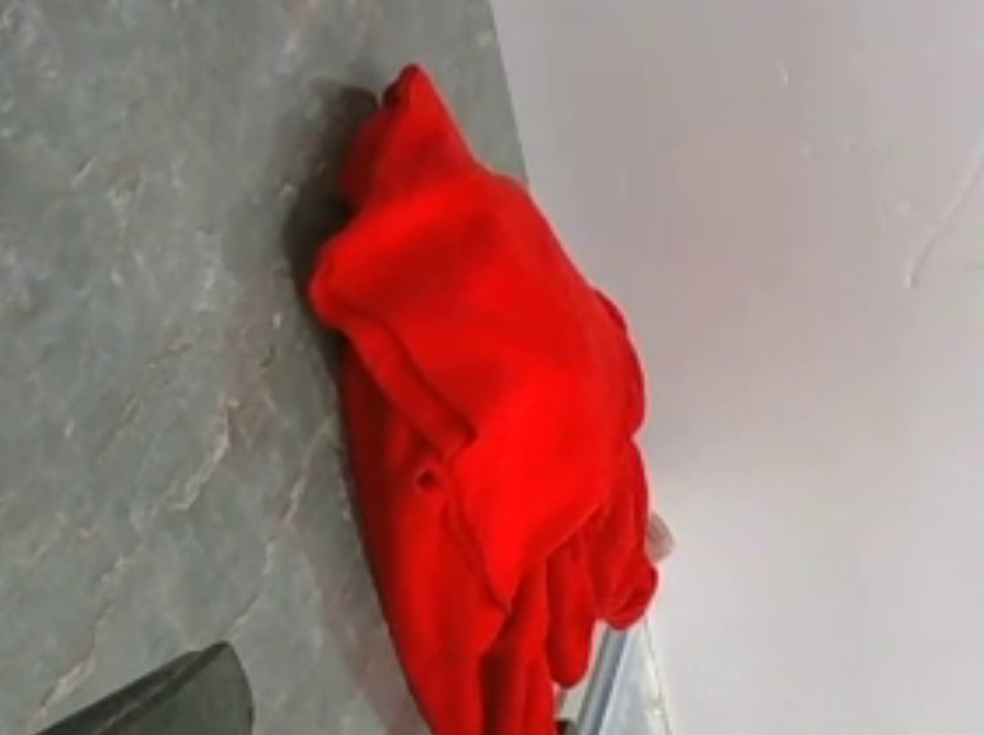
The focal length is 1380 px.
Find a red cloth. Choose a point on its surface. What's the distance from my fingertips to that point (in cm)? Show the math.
Where the fingertips would meet: at (635, 675), depth ≈ 14.9 cm
Red cloth: at (495, 390), depth ≈ 44.4 cm
Forward = object depth - fingertip depth = 44.4 - 14.9 = 29.5 cm
Right of the fingertips ≈ -4.8 cm
Down from the fingertips ≈ -5.5 cm
Straight-line distance = √(forward² + right² + down²) = √(29.5² + (-4.8)² + (-5.5)²) = 30.4 cm
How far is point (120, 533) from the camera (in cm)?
31.2
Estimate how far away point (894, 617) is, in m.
0.833
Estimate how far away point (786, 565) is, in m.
0.824
